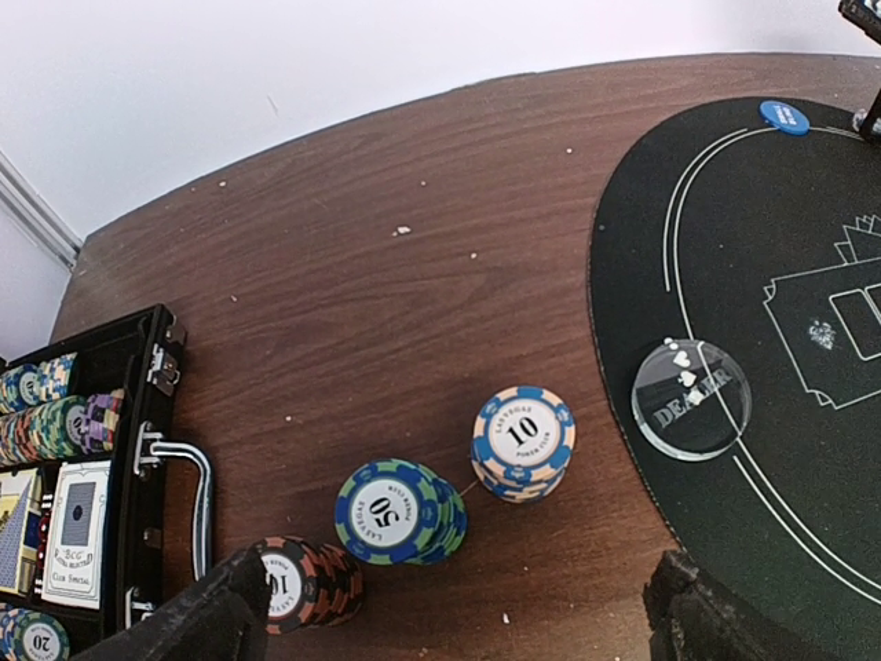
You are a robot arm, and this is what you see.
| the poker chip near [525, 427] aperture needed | 1.5 inches. |
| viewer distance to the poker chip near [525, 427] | 7.1 inches. |
